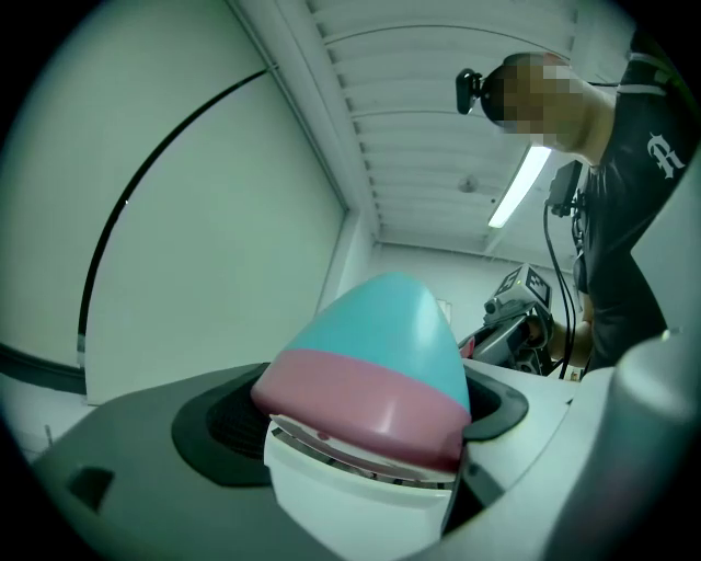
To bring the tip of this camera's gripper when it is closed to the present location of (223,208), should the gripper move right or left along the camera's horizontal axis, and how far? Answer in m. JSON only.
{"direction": "left", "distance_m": 0.765}

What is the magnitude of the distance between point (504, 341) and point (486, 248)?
2.944 meters

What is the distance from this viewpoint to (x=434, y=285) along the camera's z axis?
2582 millimetres

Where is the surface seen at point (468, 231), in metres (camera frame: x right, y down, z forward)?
(1.819, -0.802, 2.323)

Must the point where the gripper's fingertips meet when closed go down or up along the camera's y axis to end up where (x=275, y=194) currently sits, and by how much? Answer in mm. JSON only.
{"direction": "up", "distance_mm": 705}

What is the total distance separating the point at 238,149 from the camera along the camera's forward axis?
2.345 ft

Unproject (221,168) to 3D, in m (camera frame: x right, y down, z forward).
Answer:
(-0.750, -0.635, 0.669)

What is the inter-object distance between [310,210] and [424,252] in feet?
6.939

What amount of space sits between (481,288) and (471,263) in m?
0.469

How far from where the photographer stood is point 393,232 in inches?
115.18

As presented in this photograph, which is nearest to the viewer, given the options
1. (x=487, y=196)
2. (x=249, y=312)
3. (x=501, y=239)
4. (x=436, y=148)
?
(x=249, y=312)

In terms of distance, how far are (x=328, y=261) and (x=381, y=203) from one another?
4.126 ft

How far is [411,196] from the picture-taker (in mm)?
2081

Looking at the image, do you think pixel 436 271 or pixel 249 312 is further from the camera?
pixel 436 271

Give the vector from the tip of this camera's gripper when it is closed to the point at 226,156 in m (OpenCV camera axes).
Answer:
(-0.746, -0.768, 0.554)

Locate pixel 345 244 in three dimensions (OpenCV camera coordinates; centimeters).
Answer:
(-12.9, -46.5, 207.9)

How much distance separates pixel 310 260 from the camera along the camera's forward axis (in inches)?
65.57

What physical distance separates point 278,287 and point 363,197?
5.198 ft

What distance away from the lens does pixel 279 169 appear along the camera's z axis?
1.056 metres

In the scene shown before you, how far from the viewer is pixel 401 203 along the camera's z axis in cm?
225.9

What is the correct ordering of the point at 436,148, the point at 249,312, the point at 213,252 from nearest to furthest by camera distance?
the point at 213,252 < the point at 249,312 < the point at 436,148

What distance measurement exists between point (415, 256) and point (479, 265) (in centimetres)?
113.7

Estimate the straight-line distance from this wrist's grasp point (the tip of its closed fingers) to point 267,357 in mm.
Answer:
1516

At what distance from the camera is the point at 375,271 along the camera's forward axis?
115.28 inches

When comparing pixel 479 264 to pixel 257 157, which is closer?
pixel 257 157

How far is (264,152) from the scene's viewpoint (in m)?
0.889

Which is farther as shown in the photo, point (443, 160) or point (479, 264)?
point (479, 264)
